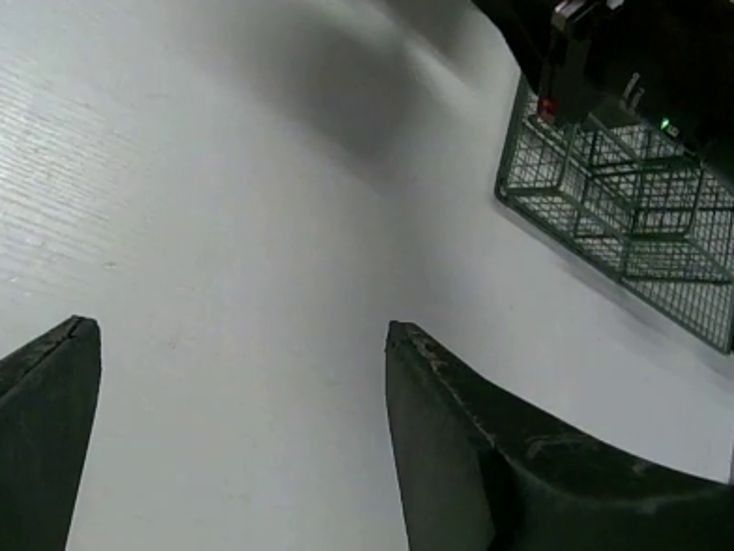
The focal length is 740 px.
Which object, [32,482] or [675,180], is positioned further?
[675,180]

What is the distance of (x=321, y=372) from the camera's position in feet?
1.341

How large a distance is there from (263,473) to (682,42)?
0.275 meters

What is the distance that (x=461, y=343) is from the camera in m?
0.491

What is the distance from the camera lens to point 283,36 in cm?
38.8

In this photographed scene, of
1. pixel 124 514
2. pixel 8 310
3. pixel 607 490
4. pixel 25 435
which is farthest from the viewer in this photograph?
pixel 124 514

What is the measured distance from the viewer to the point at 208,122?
1.167 ft

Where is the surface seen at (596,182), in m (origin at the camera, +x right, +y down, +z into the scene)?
(0.177, -0.073, 0.598)

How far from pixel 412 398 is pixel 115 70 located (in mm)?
258

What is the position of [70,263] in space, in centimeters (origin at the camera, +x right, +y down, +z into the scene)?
(-12.9, -0.5, 30.8)

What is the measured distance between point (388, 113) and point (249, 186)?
0.112 m

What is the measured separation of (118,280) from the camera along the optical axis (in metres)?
0.324

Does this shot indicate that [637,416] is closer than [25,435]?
No

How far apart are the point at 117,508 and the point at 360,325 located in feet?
0.556

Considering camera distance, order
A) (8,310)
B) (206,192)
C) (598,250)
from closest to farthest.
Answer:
(8,310) → (206,192) → (598,250)

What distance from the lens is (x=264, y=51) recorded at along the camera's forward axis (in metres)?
0.380

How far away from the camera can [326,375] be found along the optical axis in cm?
41.1

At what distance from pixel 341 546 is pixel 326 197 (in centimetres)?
19.6

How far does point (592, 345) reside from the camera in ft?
1.974

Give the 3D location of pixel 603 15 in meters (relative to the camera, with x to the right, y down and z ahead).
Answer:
(0.093, -0.103, 0.303)

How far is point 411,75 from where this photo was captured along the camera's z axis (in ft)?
1.499

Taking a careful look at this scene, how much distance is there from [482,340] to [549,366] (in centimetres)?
8.2
